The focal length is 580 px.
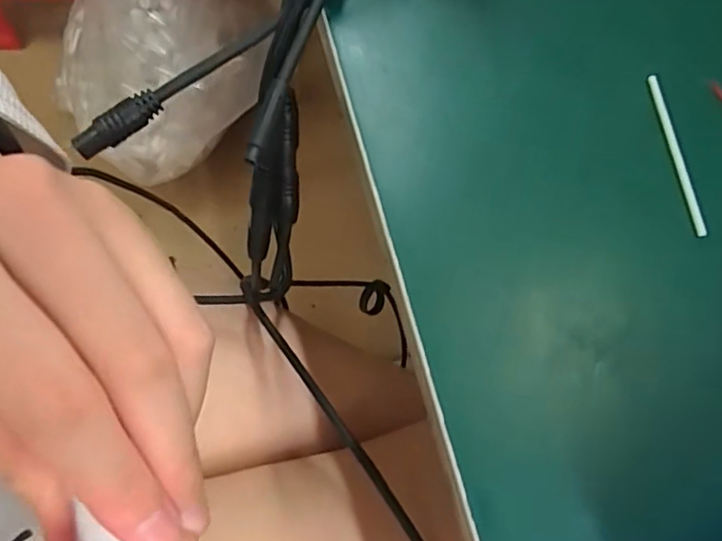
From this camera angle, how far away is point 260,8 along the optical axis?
87.2 centimetres

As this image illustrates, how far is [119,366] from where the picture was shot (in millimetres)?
124

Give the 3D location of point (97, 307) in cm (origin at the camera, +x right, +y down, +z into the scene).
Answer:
(-5.8, 0.8, 12.8)

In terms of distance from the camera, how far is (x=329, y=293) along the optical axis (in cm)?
59.5

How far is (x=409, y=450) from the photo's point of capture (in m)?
0.336

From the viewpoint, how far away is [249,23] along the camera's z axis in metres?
0.905

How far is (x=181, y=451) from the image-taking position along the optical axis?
136 millimetres

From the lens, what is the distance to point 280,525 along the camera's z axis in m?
0.296

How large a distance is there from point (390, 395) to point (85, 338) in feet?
0.898

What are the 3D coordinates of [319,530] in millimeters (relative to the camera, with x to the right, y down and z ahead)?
(-21, 133, 291)

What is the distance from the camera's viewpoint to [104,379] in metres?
0.122

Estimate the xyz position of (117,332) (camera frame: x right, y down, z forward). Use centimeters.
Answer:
(-5.3, 1.4, 12.7)

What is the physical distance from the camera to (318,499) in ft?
0.990
